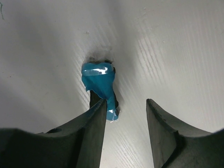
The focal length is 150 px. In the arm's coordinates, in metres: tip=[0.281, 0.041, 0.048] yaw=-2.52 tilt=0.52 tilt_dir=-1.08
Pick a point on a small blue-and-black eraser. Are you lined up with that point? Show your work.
Small blue-and-black eraser: pixel (100, 82)
Where the gripper would land: (123, 86)
Gap right in the image ≈ -0.025 m
Gap up in the image ≈ 0.014 m
Image right, in the arm's axes = (cos(yaw), sin(yaw)) = (cos(-2.52), sin(-2.52)) = (-0.813, -0.582)
Image up, in the arm's axes = (-sin(yaw), cos(yaw)) = (0.582, -0.813)
Move = gap right × image right + gap up × image up = -0.025 × (-0.813, -0.582) + 0.014 × (0.582, -0.813) = (0.028, 0.003) m
Goal = tip + move = (0.281, 0.041) + (0.028, 0.003) = (0.309, 0.044) m
Length of the move = √(0.028² + 0.003²) = 0.028 m
Lined up (within 0.02 m)? 0.028 ≥ 0.02, so no
